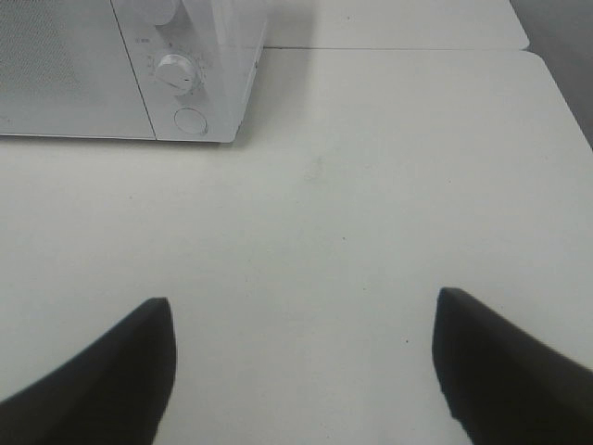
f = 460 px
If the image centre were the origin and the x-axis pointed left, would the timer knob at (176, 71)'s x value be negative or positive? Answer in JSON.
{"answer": "positive"}
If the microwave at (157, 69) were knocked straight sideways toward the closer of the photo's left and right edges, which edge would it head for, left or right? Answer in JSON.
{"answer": "left"}
